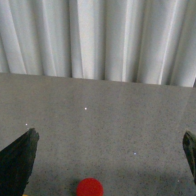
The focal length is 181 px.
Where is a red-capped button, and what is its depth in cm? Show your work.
Location: (90, 191)
Edges: (75, 190), (103, 190)
Apparent size = 103 − 75 = 28 px
True size ≈ 3.9 cm
Distance = focal length × true size / apparent size = 181 × 3.9 / 28 = 25.2 cm
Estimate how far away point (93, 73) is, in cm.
67.5
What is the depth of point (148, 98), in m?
0.60
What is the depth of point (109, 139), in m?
0.43
